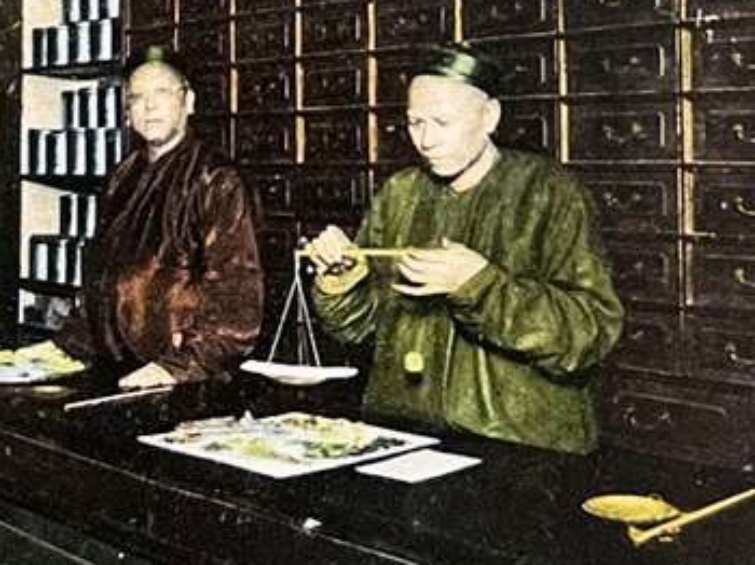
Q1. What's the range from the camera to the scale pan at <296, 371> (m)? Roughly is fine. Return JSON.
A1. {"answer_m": 3.1}

